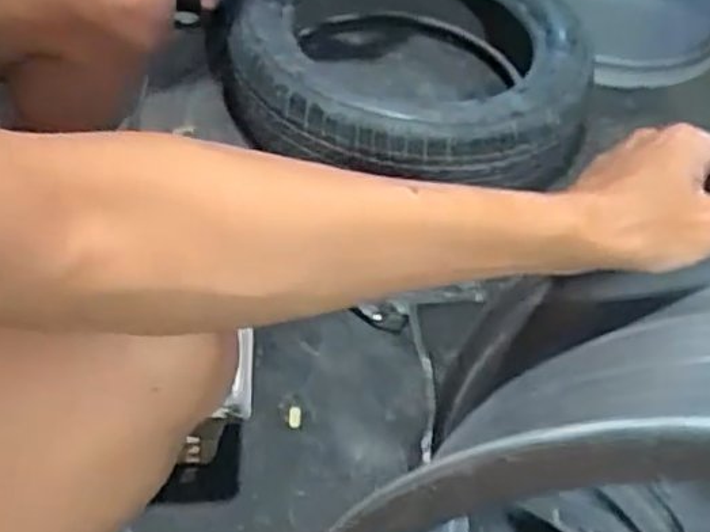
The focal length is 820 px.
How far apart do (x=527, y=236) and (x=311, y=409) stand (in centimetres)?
55.0

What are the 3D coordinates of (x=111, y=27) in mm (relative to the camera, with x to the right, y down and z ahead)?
(-189, -186, 618)

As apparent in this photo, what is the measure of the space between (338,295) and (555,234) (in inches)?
4.38

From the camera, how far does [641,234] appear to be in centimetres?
40.8

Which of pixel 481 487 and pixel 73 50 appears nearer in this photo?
pixel 481 487

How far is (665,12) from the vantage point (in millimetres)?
1330

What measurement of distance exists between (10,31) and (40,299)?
1.493ft

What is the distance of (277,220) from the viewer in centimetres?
35.0

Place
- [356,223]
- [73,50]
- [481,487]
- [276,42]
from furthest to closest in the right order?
[276,42] → [73,50] → [356,223] → [481,487]

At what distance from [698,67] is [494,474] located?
4.206 ft

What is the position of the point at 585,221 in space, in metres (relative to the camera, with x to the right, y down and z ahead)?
(0.112, -0.022, 0.403)

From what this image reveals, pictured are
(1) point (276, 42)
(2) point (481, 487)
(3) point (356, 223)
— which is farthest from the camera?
(1) point (276, 42)

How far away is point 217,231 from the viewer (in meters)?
0.340

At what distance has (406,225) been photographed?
0.370 metres

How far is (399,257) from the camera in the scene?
0.377 meters

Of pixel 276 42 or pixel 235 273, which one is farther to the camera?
pixel 276 42

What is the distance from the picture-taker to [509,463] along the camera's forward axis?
0.301 meters

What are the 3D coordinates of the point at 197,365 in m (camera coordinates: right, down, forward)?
(-0.071, 0.044, 0.375)

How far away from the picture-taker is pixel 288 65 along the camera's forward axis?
0.997 m

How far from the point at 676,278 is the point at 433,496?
19.7 centimetres

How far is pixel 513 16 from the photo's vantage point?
4.321 feet

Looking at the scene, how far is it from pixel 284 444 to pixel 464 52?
80.3 centimetres
